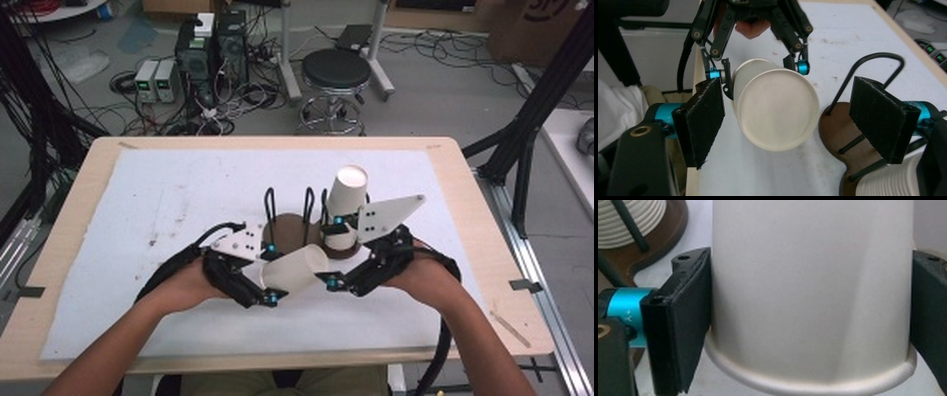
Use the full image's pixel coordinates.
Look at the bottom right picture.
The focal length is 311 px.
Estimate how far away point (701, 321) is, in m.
0.089
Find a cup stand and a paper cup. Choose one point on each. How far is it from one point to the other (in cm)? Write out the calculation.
Cup stand: at (668, 225), depth ≈ 24.3 cm
Paper cup: at (814, 230), depth ≈ 7.5 cm
Difference across the image ≈ 9.6 cm
Depth difference = 24.3 - 7.5 = 16.8 cm
Total distance = √(difference across the image² + depth difference²) = √(9.6² + 16.8²) = 19.3 cm
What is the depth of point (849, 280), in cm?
7.8
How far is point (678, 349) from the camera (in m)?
0.075
